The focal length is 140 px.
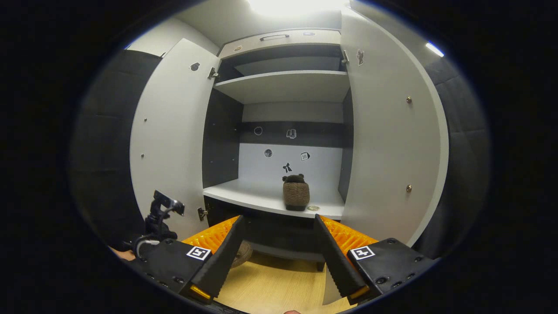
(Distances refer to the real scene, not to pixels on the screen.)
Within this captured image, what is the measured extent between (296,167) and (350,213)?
1.333ft

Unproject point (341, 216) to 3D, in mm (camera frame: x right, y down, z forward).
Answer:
(162, 169, 314)

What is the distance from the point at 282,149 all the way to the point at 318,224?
55.6cm

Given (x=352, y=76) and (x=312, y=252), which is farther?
(x=312, y=252)

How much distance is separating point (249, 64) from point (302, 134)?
467 mm

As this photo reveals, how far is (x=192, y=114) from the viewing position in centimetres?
36.1

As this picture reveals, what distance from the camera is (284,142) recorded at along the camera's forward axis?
0.661m

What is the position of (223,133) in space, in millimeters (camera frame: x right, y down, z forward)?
(-246, -134, 566)

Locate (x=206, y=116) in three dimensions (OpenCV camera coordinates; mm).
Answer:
(-268, -183, 438)

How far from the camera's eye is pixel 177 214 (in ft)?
1.019

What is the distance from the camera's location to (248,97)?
593 mm

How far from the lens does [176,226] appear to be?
29.7cm

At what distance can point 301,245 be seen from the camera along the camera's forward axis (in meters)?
0.410

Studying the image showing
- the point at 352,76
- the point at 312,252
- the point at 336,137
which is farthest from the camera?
the point at 336,137

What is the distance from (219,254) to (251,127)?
692 millimetres

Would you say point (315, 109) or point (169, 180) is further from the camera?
point (315, 109)

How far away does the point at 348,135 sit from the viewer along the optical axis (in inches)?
18.13

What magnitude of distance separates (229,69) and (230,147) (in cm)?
42.7

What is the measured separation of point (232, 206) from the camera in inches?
24.49

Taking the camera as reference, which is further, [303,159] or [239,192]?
[303,159]

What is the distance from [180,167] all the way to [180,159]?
0.088 ft

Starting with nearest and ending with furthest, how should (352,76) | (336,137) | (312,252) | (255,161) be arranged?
(352,76)
(312,252)
(336,137)
(255,161)

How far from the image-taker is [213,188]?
0.491m
